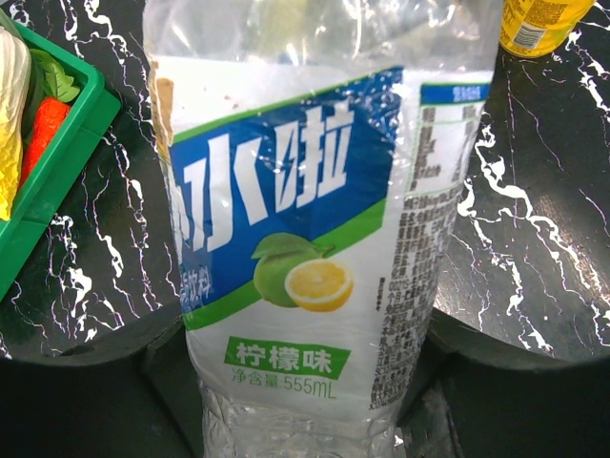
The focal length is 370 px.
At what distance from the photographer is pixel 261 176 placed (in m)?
0.06

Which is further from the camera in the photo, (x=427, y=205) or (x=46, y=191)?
(x=46, y=191)

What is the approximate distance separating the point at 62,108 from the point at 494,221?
0.49 m

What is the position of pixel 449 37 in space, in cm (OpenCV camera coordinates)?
(2.1, -2.9, 5.5)

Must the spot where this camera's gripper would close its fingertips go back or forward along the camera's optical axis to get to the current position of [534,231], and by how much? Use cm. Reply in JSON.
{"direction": "forward", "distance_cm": 20.6}

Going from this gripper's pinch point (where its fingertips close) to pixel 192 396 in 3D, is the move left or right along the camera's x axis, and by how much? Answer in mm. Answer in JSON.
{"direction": "left", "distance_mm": 30}

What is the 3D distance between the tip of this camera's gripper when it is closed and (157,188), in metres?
0.34

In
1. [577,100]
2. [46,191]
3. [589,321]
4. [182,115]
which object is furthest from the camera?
[46,191]

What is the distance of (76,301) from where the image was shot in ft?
1.43

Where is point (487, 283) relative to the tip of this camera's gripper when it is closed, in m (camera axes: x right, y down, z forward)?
(0.177, 0.030, 0.209)

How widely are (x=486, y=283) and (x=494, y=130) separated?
154 mm

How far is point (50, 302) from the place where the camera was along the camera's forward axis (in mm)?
442

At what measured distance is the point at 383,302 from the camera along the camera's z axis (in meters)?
0.07

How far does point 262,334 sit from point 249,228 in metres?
0.02

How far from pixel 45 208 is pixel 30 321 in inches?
5.45

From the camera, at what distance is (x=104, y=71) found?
467 millimetres

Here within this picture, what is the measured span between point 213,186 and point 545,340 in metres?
0.38

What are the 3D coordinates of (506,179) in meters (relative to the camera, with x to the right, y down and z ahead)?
(0.198, -0.052, 0.365)

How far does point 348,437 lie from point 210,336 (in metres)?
0.04

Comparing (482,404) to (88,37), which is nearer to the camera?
(482,404)

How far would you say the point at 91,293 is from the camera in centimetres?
43.4

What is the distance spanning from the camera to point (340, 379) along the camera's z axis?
0.08 m

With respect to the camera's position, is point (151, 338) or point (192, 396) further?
point (192, 396)

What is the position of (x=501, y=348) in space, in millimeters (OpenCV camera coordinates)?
(41, 24, 77)

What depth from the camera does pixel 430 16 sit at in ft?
0.17

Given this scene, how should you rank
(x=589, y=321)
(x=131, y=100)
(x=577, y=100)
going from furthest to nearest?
1. (x=131, y=100)
2. (x=577, y=100)
3. (x=589, y=321)

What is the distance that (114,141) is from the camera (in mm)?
452
